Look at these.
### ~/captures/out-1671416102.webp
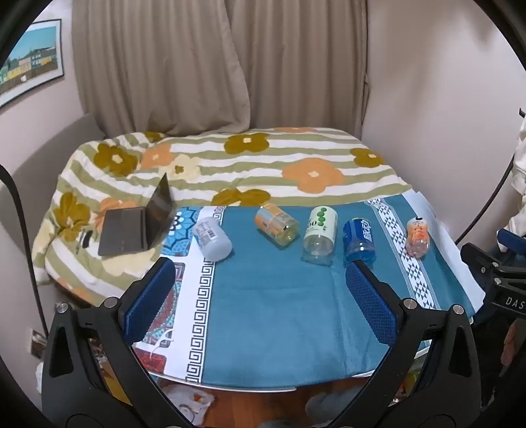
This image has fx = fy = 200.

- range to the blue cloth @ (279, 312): 0.307m.
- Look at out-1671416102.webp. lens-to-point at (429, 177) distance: 0.779m.
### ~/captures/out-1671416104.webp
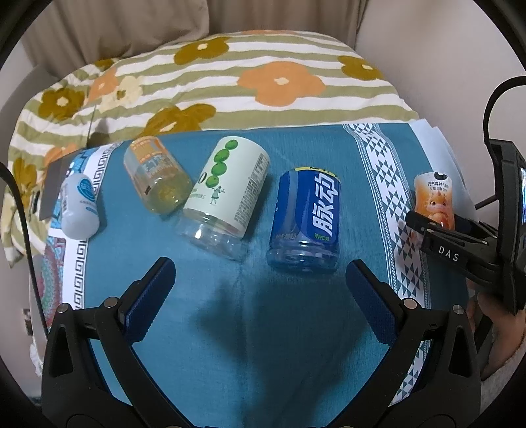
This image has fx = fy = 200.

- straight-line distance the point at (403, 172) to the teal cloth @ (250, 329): 0.288m.
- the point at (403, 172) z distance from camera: 0.245m.
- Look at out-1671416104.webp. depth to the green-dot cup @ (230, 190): 0.167m.
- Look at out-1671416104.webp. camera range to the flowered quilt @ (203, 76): 0.621m.
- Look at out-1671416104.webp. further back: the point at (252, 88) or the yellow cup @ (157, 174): The point at (252, 88).
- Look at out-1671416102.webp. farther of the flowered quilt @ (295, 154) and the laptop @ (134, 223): The flowered quilt.
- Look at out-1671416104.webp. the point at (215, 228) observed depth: 0.166m.
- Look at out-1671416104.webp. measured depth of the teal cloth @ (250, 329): 0.172m.
